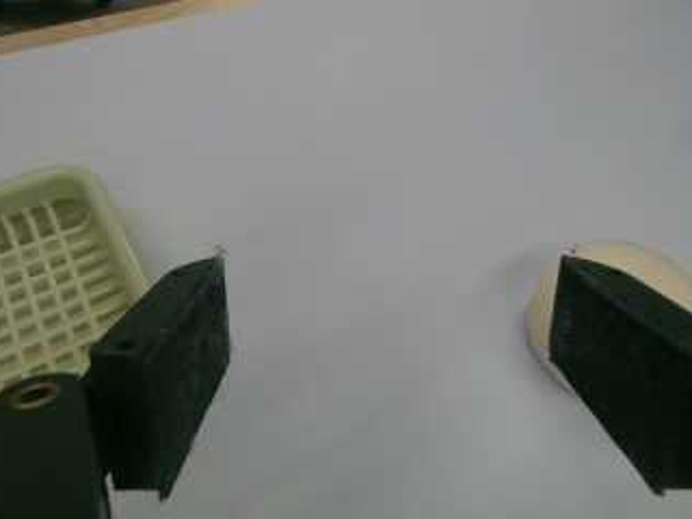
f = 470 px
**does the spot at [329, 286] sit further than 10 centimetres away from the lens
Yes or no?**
yes

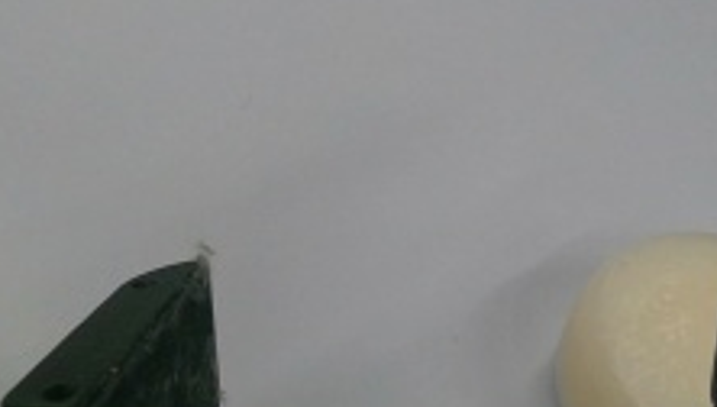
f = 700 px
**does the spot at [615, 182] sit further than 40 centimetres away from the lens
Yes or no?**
no

